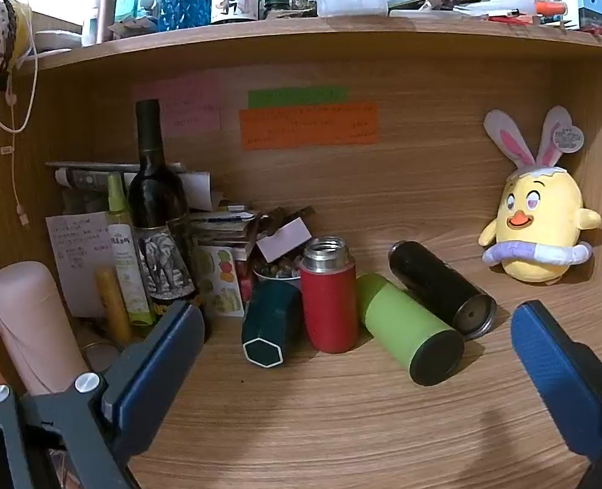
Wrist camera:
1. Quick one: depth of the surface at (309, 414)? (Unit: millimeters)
Estimated at 330 millimeters.
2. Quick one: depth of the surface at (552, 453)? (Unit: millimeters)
Estimated at 220 millimeters.
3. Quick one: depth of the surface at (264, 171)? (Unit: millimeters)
Estimated at 558 millimeters.
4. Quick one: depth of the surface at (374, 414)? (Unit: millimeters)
Estimated at 320 millimeters.
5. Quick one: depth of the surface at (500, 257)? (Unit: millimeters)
Estimated at 475 millimeters.
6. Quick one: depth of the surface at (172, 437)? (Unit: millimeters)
Estimated at 303 millimeters.
